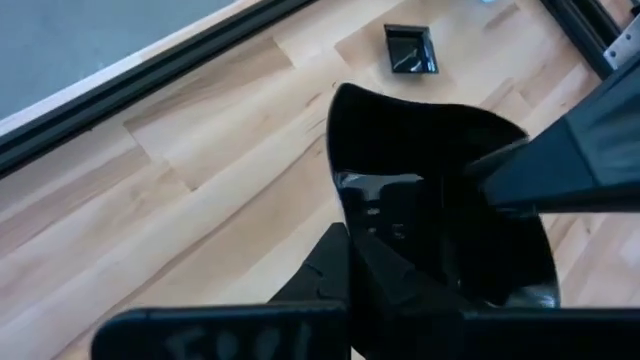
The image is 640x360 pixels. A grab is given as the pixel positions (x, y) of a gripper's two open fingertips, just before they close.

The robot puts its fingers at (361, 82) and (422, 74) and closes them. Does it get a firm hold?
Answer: No

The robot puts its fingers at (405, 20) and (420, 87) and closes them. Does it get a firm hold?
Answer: Yes

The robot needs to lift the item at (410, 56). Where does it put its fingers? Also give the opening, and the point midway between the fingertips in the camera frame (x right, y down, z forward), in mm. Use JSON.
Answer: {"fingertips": [[377, 53], [436, 51]], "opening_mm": 83, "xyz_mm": [103, -157, 389]}

